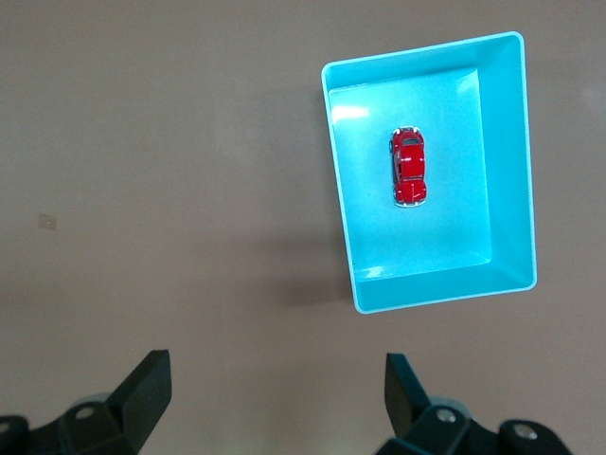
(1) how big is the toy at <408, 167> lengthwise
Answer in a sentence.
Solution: In real life, the toy at <408, 167> is about 11 cm long.
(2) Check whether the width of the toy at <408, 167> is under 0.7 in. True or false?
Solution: false
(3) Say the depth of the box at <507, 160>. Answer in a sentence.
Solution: Seen from the camera, the box at <507, 160> lies at a depth of 50 cm.
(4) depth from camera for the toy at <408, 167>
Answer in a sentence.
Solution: The camera is separated from the toy at <408, 167> by 51 cm.
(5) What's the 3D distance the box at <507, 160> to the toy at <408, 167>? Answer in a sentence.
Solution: In the real scene, the box at <507, 160> and the toy at <408, 167> are separated by 13 cm, point to point.
